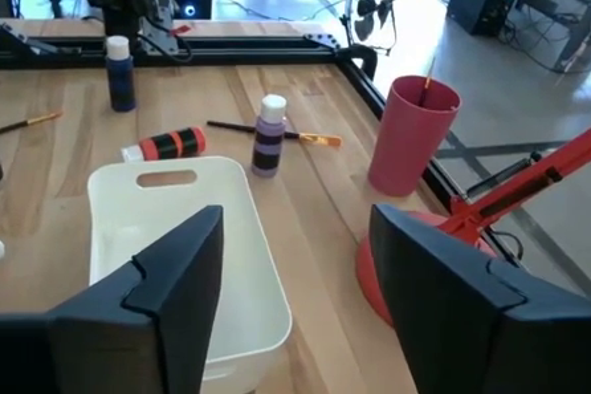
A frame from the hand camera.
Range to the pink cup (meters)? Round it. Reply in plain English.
Estimated at 0.46 metres.

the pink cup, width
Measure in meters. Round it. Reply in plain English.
Approximately 0.07 metres.

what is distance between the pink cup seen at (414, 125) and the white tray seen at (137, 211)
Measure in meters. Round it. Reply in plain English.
Close to 0.30 metres.

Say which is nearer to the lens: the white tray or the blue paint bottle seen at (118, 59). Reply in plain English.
the white tray

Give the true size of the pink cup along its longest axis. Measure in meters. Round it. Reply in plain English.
My estimate is 0.14 metres.

